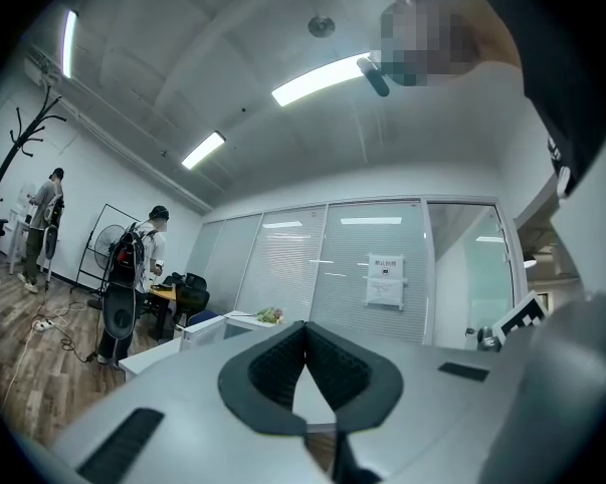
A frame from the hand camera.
Of the spot at pixel (233,182) and the spot at pixel (174,190), the more remote from the camera is the spot at pixel (233,182).
The distance between the lens and the spot at pixel (196,289) is 5.9ft.
Measured point to point, the spot at pixel (233,182) and the spot at pixel (178,186) are 4.8ft apart.
In camera coordinates, the spot at pixel (295,234) has a depth of 7.0ft.
With the spot at pixel (204,149) set to zero depth, the spot at pixel (178,186) sits at 3.1ft.
The picture puts the spot at pixel (284,160) at a depth of 10.1ft.
